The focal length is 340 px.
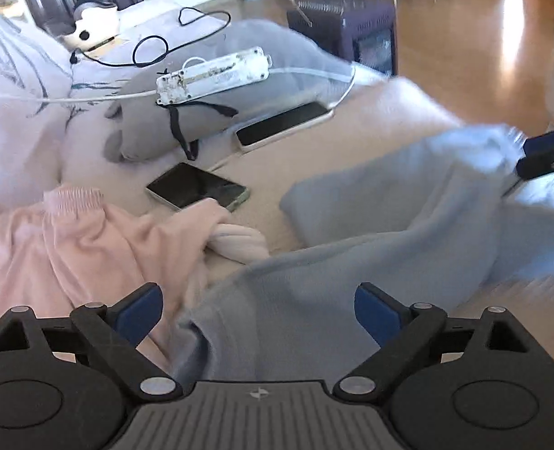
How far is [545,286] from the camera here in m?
0.249

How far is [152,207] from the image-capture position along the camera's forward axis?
0.442 metres

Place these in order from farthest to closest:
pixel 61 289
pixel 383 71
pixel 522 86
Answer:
pixel 522 86, pixel 383 71, pixel 61 289

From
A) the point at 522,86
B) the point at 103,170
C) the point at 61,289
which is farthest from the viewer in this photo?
the point at 522,86

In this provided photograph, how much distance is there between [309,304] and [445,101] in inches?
48.51

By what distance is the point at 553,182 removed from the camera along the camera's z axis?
323 millimetres

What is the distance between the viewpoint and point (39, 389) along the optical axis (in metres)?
0.049

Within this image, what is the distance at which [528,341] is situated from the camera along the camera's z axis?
0.218 ft

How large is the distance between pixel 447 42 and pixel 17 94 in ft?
6.475

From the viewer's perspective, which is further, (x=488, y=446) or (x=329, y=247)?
(x=329, y=247)

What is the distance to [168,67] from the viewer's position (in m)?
0.598

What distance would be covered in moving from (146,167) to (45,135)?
0.770 feet

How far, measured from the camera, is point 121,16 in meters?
1.296

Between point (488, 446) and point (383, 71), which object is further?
point (383, 71)

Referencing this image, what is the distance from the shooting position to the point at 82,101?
73.4 centimetres

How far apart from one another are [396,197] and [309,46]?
0.370m

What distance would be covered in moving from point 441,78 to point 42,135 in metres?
1.477

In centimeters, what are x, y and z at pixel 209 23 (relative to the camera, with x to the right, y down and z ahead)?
(-22.9, -69.6, 101.7)

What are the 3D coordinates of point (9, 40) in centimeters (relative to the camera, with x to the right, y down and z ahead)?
(-80.5, -54.9, 67.3)

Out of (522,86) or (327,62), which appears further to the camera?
(522,86)

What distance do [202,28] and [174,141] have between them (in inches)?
29.91

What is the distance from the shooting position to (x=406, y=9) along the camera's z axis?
1.982 meters

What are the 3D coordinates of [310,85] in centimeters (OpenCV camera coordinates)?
(5.5, -22.1, 51.1)
